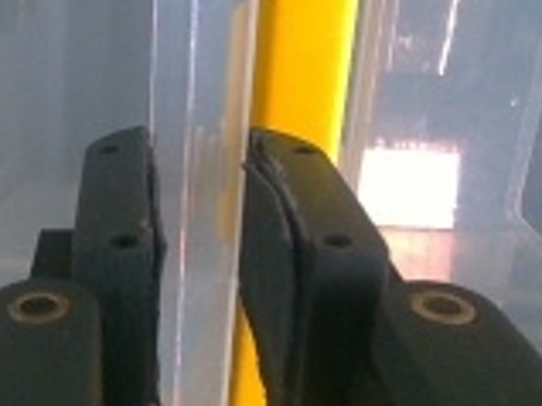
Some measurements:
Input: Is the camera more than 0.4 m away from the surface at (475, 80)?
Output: No
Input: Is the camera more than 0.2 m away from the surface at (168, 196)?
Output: No
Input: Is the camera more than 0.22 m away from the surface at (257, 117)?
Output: No
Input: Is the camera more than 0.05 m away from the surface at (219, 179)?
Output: Yes
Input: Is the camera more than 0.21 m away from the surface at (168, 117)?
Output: No
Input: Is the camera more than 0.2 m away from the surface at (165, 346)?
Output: No
